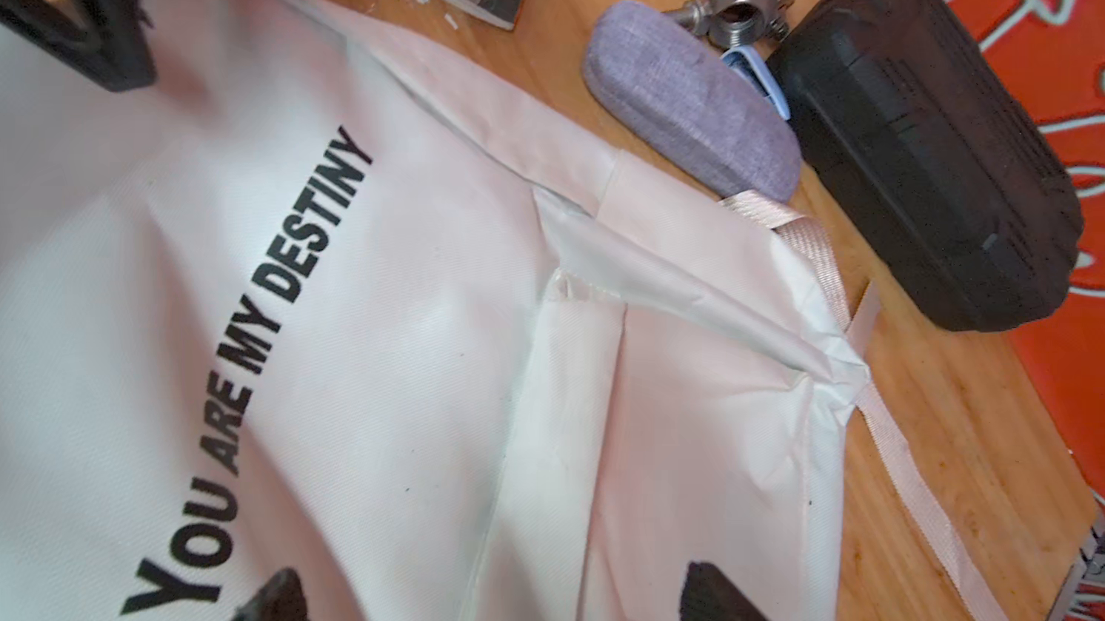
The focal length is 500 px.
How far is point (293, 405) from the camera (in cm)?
18.6
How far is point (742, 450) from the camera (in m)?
0.269
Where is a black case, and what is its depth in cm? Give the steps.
Location: (929, 153)
Edge pixels: (817, 3), (1049, 313)
Size in pixels = √((1049 − 817)² + (313 − 3)²) = 387 px
Actual size ≈ 24.5 cm
Depth = focal length × actual size ÷ size in pixels = 500 × 24.5 ÷ 387 = 31.7 cm
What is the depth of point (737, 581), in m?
0.252
